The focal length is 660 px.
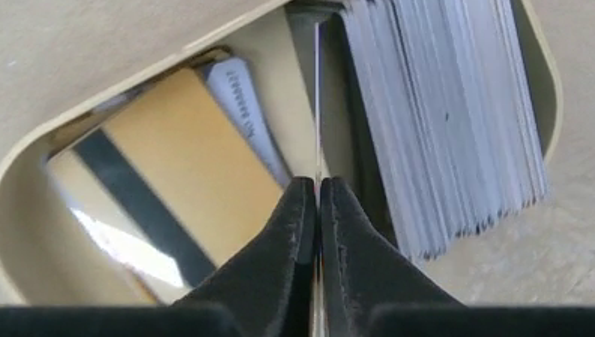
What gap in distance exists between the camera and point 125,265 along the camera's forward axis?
0.240 m

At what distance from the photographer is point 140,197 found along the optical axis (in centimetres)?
23.0

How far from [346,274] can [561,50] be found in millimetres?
208

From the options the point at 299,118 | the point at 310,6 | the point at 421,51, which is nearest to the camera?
the point at 421,51

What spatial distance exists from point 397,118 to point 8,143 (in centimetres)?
13.9

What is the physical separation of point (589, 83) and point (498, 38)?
94 millimetres

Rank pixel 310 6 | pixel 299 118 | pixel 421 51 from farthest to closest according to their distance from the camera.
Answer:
pixel 299 118, pixel 310 6, pixel 421 51

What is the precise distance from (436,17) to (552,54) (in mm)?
94

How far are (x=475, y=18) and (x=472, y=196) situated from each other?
0.184ft

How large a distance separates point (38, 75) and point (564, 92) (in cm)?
20.5

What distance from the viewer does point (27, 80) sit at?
0.230 metres

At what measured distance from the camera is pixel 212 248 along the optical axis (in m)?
0.238

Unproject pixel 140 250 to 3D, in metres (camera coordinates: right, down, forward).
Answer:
(-0.055, 0.029, 0.237)

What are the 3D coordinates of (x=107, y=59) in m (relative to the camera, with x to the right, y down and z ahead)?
(-0.067, -0.039, 0.232)

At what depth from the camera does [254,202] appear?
0.235 metres

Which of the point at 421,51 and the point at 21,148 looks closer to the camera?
the point at 421,51

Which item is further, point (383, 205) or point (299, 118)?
point (299, 118)

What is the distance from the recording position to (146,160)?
0.741 ft

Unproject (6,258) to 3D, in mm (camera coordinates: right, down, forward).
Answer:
(-101, 31, 234)

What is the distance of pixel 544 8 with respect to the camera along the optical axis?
0.832 feet

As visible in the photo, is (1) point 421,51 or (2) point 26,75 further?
(2) point 26,75

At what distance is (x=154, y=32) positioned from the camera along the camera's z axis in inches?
9.14

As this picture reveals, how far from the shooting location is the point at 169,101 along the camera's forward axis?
0.729 ft
